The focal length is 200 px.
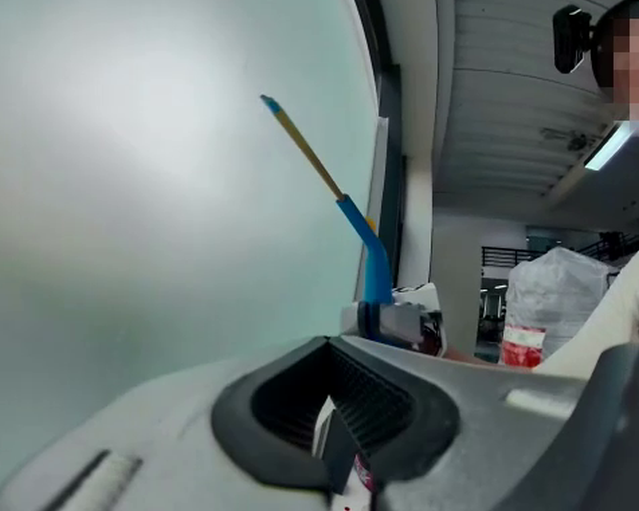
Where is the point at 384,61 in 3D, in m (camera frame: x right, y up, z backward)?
(0.397, 1.184, -0.876)

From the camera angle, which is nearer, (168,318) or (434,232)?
(168,318)

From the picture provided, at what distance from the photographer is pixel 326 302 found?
0.476 m

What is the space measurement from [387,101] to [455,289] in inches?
54.61

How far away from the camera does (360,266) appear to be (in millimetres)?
730

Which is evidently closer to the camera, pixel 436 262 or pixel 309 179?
pixel 309 179

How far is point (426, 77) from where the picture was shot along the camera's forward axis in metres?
0.914

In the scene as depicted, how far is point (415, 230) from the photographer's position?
159.0cm

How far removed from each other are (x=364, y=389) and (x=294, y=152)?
0.293 metres

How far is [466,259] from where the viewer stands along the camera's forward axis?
1.375 meters

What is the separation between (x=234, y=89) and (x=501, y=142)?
98.64 inches

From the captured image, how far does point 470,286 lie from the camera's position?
1.328 m

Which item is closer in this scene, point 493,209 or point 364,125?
point 364,125

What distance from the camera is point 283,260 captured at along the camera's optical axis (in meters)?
0.288

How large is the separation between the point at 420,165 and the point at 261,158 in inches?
76.12

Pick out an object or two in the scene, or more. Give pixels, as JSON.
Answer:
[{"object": "squeegee", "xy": [357, 221]}]

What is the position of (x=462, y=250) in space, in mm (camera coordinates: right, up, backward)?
(1134, 25, -1400)

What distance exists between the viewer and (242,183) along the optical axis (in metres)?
0.196
